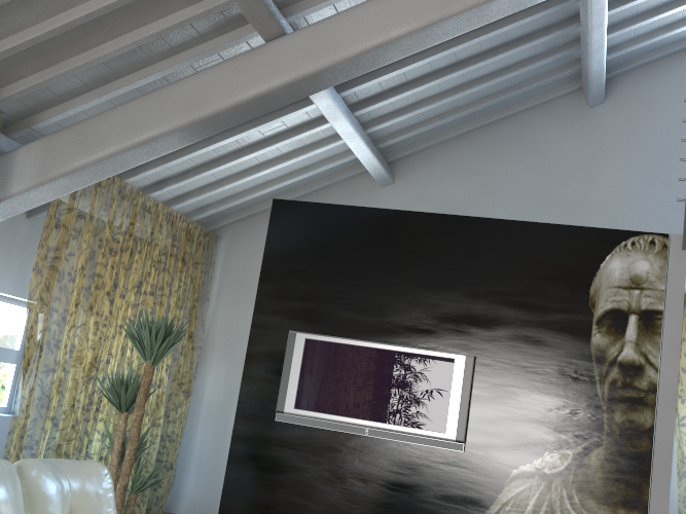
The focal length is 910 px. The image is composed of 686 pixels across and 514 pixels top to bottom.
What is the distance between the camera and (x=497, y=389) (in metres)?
6.20

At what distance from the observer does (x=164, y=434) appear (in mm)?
20602

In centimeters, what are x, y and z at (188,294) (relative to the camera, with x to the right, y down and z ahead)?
(-262, 63, 1548)

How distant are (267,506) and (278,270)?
166 centimetres

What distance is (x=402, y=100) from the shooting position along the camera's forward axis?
7.39 meters

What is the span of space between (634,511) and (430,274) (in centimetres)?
200

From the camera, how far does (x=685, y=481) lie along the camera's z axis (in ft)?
38.3

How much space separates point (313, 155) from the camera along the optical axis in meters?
7.94

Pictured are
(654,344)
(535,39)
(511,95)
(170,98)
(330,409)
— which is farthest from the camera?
(511,95)

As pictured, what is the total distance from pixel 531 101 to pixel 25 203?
14.9 ft

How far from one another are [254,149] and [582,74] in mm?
2865

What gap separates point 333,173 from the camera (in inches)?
334

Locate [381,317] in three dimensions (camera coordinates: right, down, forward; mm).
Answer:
(269, 424, 6504)

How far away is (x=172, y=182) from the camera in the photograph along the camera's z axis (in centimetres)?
748

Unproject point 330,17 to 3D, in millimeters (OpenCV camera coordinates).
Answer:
(-72, -1404, 5285)

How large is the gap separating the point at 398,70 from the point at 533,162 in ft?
6.56

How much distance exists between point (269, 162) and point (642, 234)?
315 centimetres

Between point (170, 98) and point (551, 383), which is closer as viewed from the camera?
point (170, 98)

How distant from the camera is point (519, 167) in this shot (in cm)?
818

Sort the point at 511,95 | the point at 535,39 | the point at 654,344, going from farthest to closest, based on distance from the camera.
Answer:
the point at 511,95, the point at 535,39, the point at 654,344

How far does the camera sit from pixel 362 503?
628 cm

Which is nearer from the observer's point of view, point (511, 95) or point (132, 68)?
point (132, 68)

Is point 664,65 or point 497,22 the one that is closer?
point 497,22
